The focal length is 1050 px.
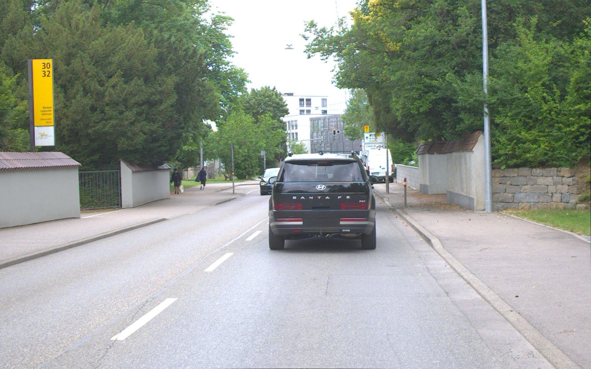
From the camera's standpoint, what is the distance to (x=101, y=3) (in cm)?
4931

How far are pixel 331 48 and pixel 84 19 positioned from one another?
511 inches

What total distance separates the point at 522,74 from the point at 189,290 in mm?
16820

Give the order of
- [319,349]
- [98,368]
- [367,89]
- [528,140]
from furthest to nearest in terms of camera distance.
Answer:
[367,89]
[528,140]
[319,349]
[98,368]

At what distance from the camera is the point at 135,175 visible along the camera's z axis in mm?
42984

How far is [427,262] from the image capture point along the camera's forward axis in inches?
685

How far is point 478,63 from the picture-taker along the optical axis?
100 ft

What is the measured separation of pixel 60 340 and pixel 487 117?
21297mm

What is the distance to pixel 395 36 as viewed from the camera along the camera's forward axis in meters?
30.6

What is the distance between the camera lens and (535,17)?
30618mm

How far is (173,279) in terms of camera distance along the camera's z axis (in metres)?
14.7

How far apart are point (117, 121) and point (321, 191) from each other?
2521 centimetres

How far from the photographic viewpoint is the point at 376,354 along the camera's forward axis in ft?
28.6

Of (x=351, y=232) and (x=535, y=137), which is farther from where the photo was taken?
(x=535, y=137)

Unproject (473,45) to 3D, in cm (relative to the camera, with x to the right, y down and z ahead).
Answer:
(505, -378, 2965)

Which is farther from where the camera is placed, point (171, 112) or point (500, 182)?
point (171, 112)

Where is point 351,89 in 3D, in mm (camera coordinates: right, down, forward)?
(1956, -3096, 35743)

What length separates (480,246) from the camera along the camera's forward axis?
19167 mm

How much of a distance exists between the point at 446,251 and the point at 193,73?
29262mm

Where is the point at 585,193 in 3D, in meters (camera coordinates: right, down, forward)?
(7.41, 0.32, 26.71)

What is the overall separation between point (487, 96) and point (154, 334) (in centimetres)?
2027

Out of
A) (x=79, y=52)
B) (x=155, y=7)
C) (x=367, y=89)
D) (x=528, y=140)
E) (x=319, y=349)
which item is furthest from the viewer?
(x=155, y=7)

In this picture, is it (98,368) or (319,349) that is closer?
(98,368)
